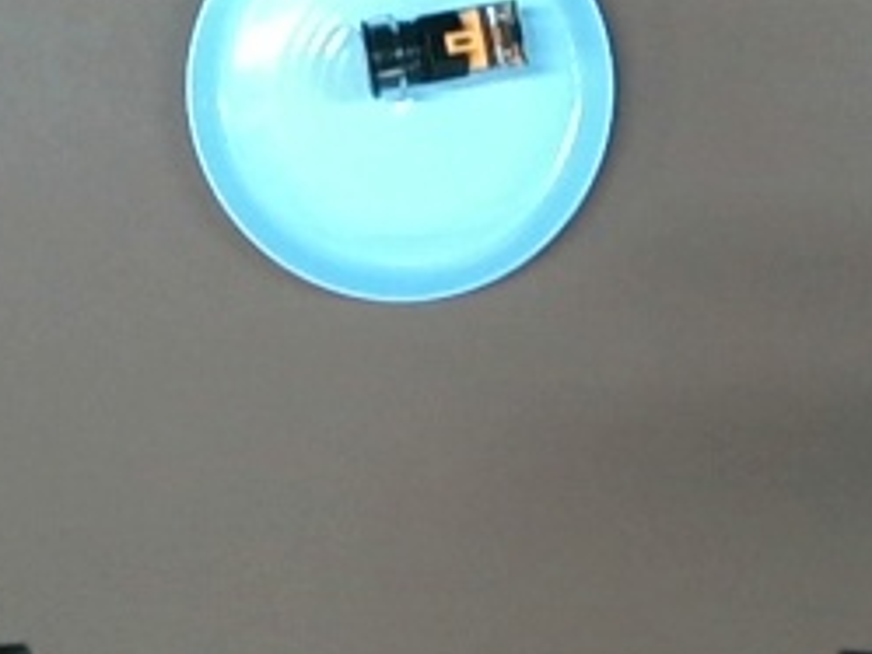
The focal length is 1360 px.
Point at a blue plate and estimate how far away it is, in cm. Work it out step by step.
Position in the image: (425, 197)
Edge pixels: (187, 87), (611, 87)
Span in pixels = 611 - 187 = 424 px
Actual span ≈ 18.6 cm
Depth = focal length × actual span / span in pixels = 1360 × 18.6 / 424 = 59.7 cm
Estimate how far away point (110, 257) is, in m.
0.612
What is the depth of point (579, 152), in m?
0.604
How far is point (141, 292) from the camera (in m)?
0.613
